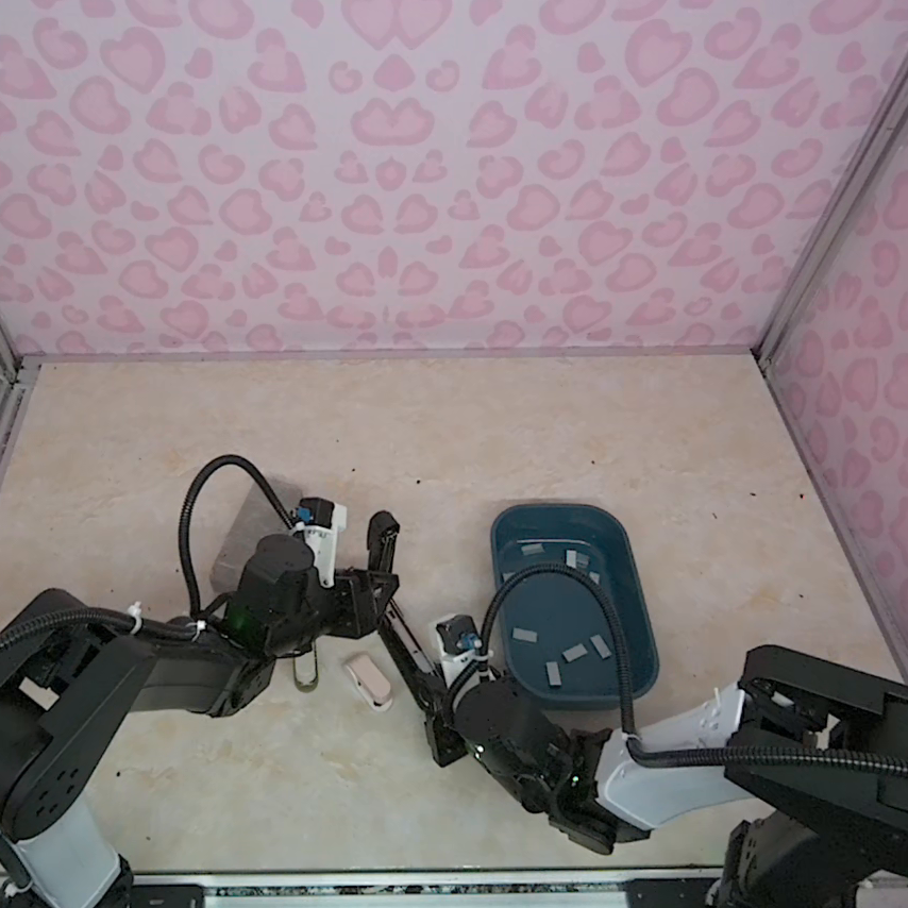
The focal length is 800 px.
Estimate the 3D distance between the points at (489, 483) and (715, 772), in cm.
57.8
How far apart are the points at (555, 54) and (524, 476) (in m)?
0.529
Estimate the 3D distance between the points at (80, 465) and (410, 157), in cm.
61.2
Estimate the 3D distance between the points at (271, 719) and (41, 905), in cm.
30.9
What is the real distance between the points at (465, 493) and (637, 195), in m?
0.461
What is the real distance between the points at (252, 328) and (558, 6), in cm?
60.2
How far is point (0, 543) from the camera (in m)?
1.033
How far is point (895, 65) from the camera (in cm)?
92.6
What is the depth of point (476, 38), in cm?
91.5
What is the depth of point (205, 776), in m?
0.845
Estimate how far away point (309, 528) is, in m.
0.833
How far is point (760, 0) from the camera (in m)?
0.879
